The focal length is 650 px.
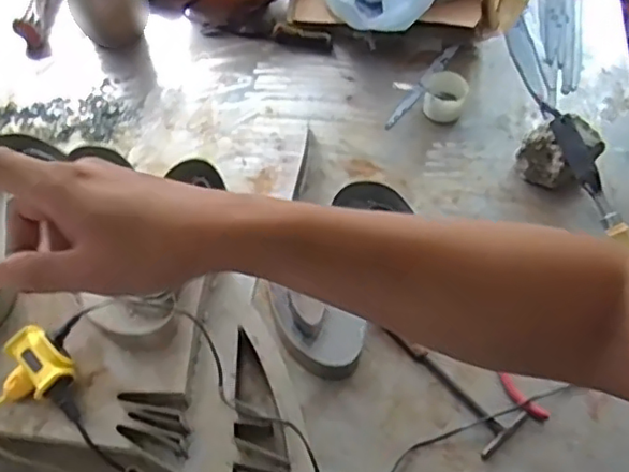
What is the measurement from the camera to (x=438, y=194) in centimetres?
99.0

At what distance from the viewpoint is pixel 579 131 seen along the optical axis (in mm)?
947

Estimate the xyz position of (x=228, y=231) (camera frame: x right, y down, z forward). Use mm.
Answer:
(-46, -3, 346)

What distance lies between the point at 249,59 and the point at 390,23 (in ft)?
0.836

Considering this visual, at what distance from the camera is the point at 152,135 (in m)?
1.035

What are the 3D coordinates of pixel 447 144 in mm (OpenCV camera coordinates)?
(214, -148, 1047)

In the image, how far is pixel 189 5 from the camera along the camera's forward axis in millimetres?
1187

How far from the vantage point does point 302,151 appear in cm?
101.0

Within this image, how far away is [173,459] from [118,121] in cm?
55.3

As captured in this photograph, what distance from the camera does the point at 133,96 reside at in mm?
1099

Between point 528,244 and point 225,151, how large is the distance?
0.728 metres

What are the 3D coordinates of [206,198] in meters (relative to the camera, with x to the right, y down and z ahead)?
(-0.059, -0.020, 0.354)

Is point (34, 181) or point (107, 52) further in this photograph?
point (107, 52)

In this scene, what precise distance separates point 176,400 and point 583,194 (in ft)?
2.095

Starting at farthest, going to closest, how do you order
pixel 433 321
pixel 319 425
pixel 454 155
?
pixel 454 155 → pixel 319 425 → pixel 433 321

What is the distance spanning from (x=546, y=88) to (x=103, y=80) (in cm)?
75.9

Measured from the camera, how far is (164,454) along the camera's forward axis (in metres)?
0.776

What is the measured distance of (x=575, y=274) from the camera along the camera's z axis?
1.177 feet

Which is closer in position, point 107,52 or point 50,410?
point 50,410

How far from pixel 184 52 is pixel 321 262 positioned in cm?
91.2

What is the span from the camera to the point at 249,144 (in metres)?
1.038

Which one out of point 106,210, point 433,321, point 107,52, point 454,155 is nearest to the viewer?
point 106,210
